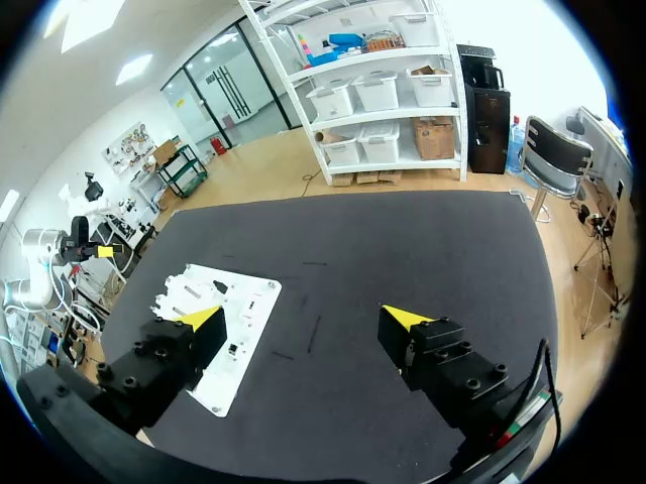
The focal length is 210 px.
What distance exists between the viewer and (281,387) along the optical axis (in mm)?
236

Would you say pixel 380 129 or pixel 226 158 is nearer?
pixel 380 129

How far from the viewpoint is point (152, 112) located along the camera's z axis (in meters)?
2.739

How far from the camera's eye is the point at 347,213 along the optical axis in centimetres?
41.2

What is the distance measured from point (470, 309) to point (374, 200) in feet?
0.895

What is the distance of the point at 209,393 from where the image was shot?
9.68 inches

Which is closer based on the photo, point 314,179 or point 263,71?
point 314,179

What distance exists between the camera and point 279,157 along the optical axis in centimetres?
244.4

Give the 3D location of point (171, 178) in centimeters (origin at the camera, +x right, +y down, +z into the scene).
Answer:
(-213.4, -86.5, 267.2)

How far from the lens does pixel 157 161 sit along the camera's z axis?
2504 mm

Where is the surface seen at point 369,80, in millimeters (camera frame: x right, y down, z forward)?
(355, -941, 1004)

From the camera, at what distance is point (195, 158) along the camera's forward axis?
2.851 meters

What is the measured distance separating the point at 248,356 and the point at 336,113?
1.390m

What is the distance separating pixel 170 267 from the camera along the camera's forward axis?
0.534m

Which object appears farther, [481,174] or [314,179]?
[314,179]

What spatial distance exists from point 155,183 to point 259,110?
227.8 centimetres

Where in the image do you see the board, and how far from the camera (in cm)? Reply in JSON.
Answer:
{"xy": [252, 301], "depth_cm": 31.6}

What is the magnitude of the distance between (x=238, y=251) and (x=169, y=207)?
3544 millimetres
